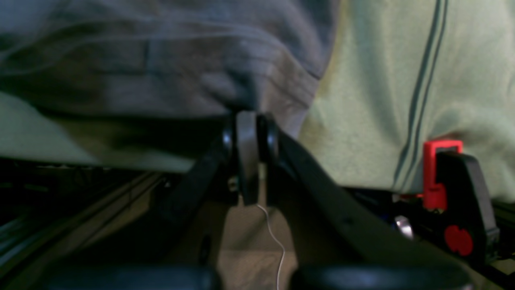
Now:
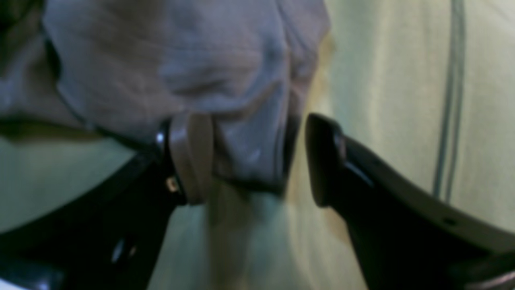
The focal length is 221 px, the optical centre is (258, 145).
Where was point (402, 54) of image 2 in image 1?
out of view
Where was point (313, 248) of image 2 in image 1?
[328, 87]
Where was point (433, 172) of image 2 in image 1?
[428, 38]
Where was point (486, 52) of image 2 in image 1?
out of view
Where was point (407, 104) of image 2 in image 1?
out of view
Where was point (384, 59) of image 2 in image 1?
out of view
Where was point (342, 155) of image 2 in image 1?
on the gripper
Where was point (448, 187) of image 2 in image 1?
[438, 52]
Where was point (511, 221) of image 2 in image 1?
[485, 88]
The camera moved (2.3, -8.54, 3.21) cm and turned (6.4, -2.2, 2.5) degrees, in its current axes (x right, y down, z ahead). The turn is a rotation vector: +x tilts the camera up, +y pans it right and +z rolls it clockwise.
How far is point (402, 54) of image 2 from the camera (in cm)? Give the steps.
Same point in image 1: out of view, so can't triangulate
Estimated depth ≈ 13.8 cm
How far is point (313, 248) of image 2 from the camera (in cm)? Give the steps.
Same point in image 1: (328, 87)
Lens distortion: small
Corrected for the turn = (328, 87) rotated by (-6.4, 2.2, -2.5) degrees = (334, 109)
Shift in y = 109 − 248 = -139 px
Pixels from centre = 109 − 145 = -36 px
Depth = (focal length × move down − pixels from centre × move ahead) / shift = (221 × (-8.54) − (-36) × 3.21) / (-139) = (-1887.34 − (-115.56)) / (-139) = -1771.78 / (-139) = 12.7 cm
